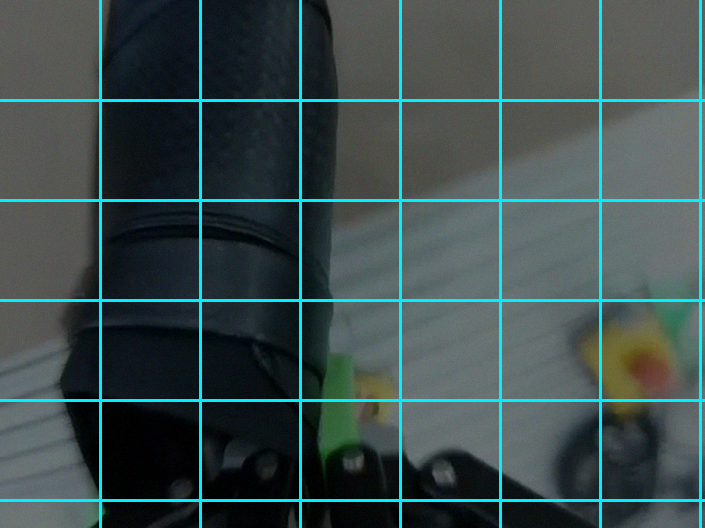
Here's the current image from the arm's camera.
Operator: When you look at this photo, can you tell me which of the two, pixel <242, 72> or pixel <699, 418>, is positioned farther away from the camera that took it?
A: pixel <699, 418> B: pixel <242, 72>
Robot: A
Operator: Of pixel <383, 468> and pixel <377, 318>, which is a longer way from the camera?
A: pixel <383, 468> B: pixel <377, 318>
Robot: B
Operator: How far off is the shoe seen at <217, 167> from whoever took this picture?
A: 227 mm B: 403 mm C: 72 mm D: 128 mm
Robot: D
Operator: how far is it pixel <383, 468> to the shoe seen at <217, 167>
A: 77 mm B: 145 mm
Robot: A
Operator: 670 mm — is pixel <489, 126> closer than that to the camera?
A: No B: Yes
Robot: B
